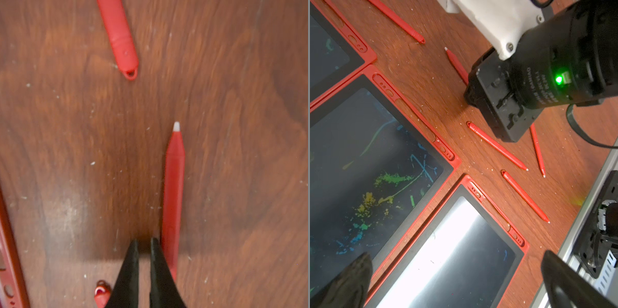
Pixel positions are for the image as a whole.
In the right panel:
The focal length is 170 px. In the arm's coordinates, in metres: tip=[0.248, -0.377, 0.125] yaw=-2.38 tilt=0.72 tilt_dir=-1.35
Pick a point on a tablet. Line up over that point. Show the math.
Tablet: pixel (323, 173)
Where the gripper would land: (419, 219)
Error right in the image ≈ -0.091 m
Error up in the image ≈ 0.047 m
Image right, in the arm's axes = (cos(yaw), sin(yaw)) = (cos(-2.38), sin(-2.38)) = (-0.724, -0.690)
Image up, in the arm's axes = (-sin(yaw), cos(yaw)) = (0.690, -0.724)
Move = error right × image right + error up × image up = -0.091 × (-0.724, -0.690) + 0.047 × (0.690, -0.724) = (0.098, 0.029) m
New position = tip + move = (0.248, -0.377) + (0.098, 0.029) = (0.346, -0.348) m
Distance to move = √(0.098² + 0.029²) = 0.102 m
Already lined up (within 0.02 m)? 0.102 ≥ 0.02, so no
